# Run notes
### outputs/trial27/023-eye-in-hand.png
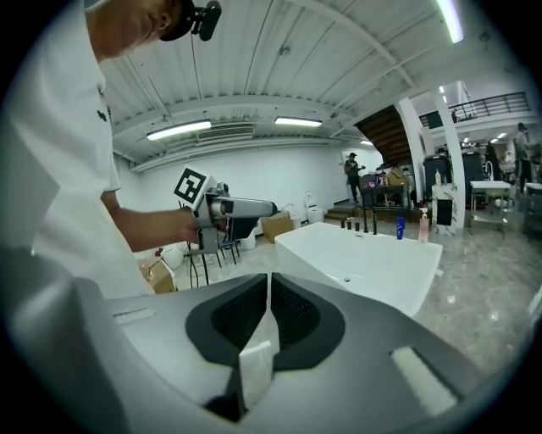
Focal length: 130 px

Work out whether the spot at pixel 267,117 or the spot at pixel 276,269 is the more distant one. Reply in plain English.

That's the spot at pixel 267,117.

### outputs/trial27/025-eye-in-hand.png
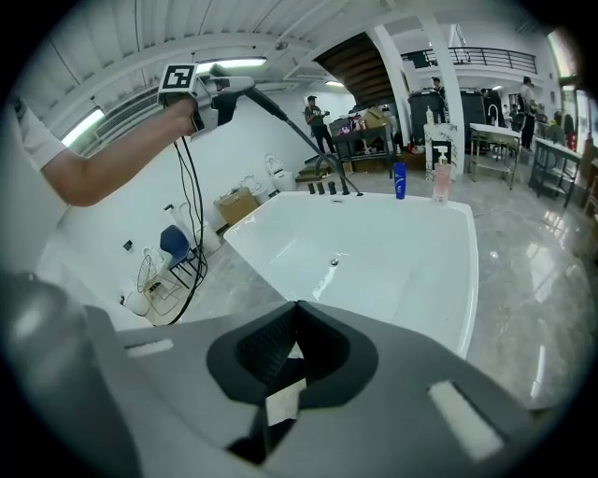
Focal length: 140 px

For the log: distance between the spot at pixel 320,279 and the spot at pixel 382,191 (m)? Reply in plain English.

Approximately 1.62 metres.

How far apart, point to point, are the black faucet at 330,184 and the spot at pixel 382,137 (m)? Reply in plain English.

Straight line: 2.48 metres.

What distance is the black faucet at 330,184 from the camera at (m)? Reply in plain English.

Estimated at 0.93 metres.

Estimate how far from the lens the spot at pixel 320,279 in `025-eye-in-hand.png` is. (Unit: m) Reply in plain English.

It's 1.02 metres away.

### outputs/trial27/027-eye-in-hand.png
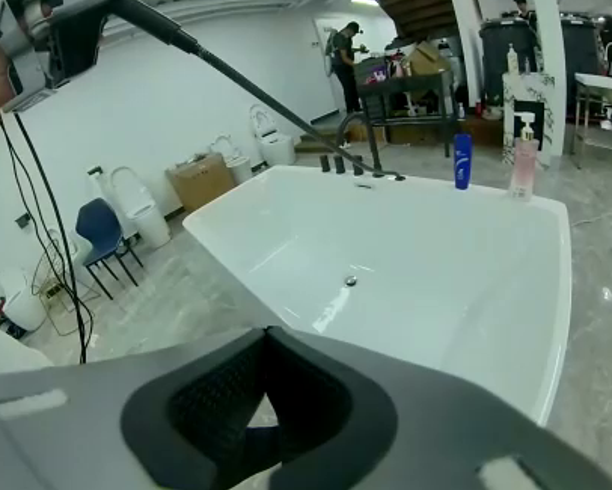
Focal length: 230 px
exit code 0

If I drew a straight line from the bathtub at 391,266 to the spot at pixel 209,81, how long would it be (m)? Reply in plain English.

Straight line: 3.30 metres.

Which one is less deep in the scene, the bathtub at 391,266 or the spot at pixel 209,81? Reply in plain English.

I'd say the bathtub at 391,266.

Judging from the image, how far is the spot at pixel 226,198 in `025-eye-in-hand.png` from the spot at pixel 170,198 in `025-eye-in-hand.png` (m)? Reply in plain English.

About 1.17 metres.

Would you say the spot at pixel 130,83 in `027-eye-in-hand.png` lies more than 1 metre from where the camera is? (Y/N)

Y

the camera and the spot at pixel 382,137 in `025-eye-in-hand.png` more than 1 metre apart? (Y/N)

Y

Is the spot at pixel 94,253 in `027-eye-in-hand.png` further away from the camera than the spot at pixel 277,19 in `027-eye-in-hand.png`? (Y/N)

N

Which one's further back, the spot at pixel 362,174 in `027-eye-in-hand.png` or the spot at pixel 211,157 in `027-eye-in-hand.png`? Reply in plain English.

I'd go with the spot at pixel 211,157 in `027-eye-in-hand.png`.

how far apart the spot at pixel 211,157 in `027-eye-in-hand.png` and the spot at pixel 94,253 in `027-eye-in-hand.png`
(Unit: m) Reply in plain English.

I'd say 1.64 metres.

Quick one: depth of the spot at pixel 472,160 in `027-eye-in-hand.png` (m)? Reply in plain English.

Somewhere near 2.00 metres.

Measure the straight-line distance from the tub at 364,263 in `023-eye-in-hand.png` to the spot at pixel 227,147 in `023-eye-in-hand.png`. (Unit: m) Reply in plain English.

Roughly 3.40 metres.

